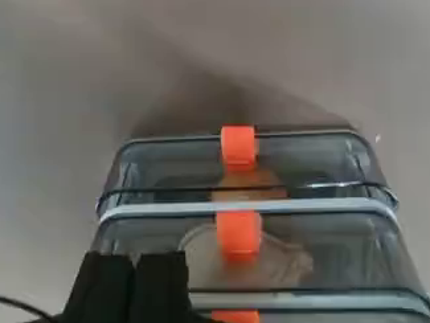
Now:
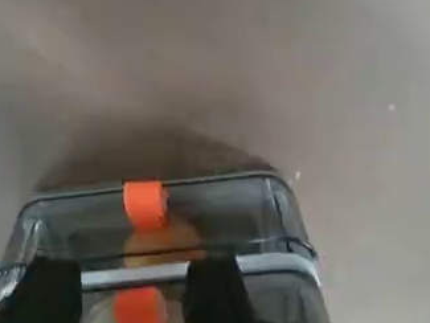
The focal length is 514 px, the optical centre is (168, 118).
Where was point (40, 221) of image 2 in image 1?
[133, 165]
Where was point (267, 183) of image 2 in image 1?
[348, 143]
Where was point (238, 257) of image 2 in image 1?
[321, 199]
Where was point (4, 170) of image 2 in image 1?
[106, 114]
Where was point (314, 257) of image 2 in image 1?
[393, 204]
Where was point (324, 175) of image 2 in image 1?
[401, 141]
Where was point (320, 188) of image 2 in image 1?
[396, 154]
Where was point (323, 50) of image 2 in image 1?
[413, 18]
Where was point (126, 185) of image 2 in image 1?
[223, 129]
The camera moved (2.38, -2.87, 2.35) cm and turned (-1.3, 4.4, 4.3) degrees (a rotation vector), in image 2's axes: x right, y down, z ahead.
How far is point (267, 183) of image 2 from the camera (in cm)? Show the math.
Match in image 1: (348, 143)
Lens distortion: small
With the camera's turn undone = (348, 143) rotated by (1.3, -4.4, -4.3) degrees = (306, 119)
Disparity in y = 119 - 183 = -64 px
Pixels from centre = 119 - 118 = 1 px
Depth = (focal length * move down - pixels from centre * move ahead) / disparity = (514 * (-2.87) - 1 * 2.35) / (-64) = (-1475.18 - 2.35) / (-64) = -1477.53 / (-64) = 23.1 cm
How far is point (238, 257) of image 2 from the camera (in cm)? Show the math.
Match in image 1: (321, 199)
Lens distortion: small
With the camera's turn undone = (321, 199) rotated by (1.3, -4.4, -4.3) degrees = (284, 176)
Disparity in y = 176 - 257 = -81 px
Pixels from centre = 176 - 118 = 58 px
Depth = (focal length * move down - pixels from centre * move ahead) / disparity = (514 * (-2.87) - 58 * 2.35) / (-81) = (-1475.18 - 136.3) / (-81) = -1611.48 / (-81) = 19.9 cm
